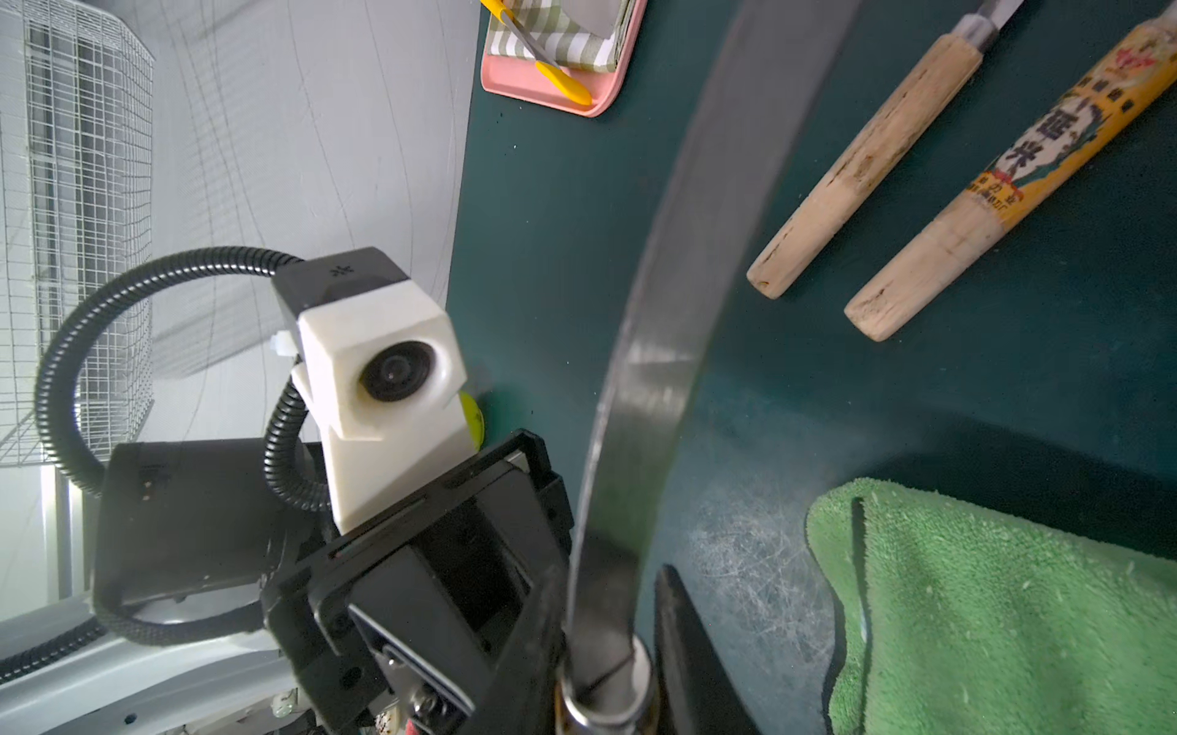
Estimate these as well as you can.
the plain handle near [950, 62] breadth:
2.1cm
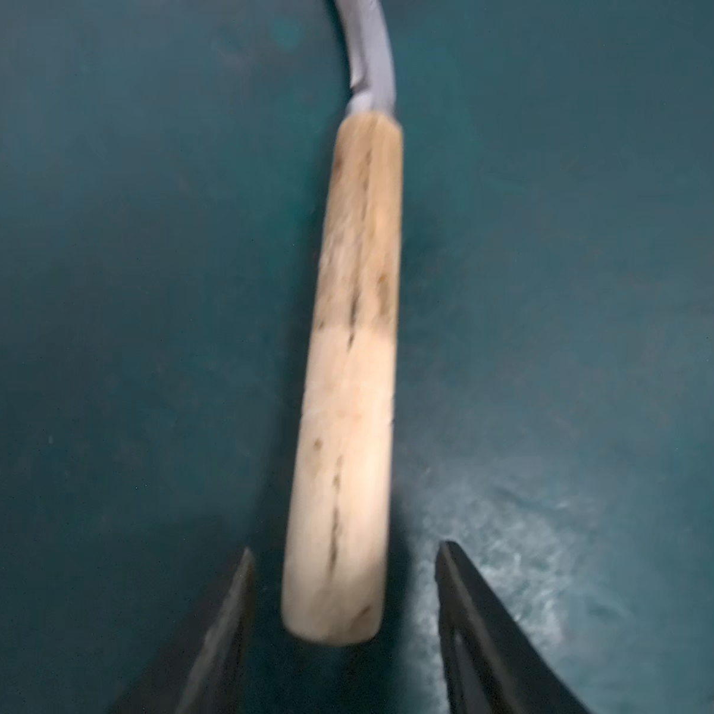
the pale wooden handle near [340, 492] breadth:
2.1cm
